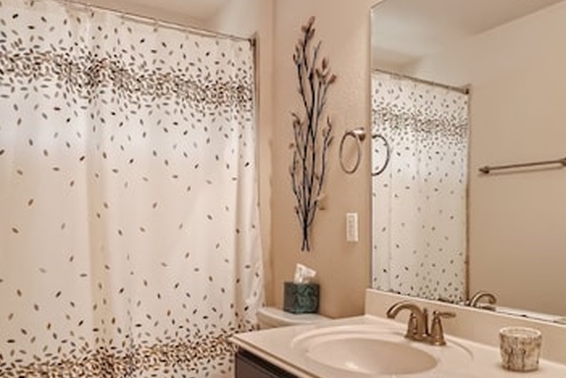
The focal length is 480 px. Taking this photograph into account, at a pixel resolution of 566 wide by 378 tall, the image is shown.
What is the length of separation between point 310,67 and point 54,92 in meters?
1.16

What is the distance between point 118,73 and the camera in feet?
8.33

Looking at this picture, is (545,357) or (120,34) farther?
(120,34)

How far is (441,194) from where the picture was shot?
162cm

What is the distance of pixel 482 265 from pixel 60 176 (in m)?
1.90

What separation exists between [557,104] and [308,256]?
142 centimetres

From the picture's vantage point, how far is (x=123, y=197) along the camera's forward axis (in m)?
2.49

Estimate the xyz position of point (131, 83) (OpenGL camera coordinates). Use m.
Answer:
(-0.71, 0.51, -2.56)

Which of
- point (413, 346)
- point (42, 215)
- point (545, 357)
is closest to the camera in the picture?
point (545, 357)

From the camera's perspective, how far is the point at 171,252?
2.57 meters

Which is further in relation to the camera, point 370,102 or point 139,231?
point 139,231

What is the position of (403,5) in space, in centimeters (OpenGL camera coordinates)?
(46, 68, -178)

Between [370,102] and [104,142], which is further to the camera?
[104,142]

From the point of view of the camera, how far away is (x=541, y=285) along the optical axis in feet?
4.07

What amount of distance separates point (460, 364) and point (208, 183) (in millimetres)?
1770

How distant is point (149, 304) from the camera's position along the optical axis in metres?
2.51

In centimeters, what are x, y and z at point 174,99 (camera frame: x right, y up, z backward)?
(-53, 45, -264)

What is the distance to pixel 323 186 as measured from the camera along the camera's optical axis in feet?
7.38

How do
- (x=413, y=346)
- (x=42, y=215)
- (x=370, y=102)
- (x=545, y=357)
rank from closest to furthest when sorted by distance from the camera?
(x=545, y=357) < (x=413, y=346) < (x=370, y=102) < (x=42, y=215)

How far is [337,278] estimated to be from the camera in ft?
6.94

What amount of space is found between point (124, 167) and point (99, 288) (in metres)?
0.59

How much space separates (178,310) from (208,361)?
32 centimetres

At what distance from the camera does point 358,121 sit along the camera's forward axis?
201cm
